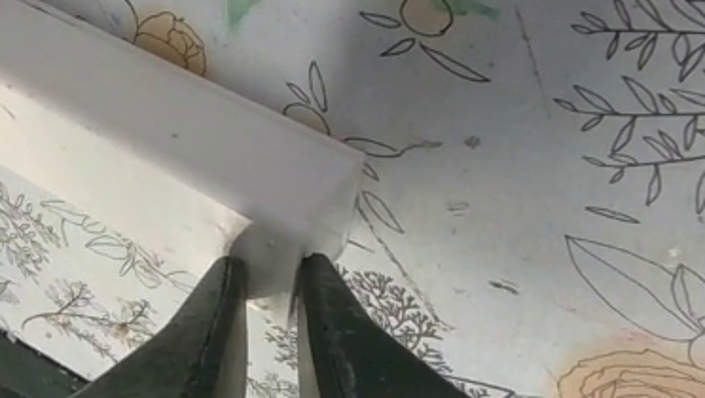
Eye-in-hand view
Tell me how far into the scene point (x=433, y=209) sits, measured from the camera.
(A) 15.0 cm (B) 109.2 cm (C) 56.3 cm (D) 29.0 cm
(A)
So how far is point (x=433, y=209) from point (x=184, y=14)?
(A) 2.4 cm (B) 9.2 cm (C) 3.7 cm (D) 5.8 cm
(D)
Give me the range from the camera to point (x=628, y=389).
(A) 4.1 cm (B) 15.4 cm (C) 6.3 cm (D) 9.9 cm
(B)
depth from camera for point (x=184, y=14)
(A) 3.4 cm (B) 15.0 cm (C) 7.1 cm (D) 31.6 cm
(B)
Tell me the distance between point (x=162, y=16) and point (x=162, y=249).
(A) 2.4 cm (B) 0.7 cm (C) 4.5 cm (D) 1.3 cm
(C)
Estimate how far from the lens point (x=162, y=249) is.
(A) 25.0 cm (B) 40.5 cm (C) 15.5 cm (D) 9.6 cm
(C)
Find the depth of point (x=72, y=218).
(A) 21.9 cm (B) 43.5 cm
(A)
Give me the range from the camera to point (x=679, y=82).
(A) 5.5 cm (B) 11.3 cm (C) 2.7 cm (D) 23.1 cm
(B)
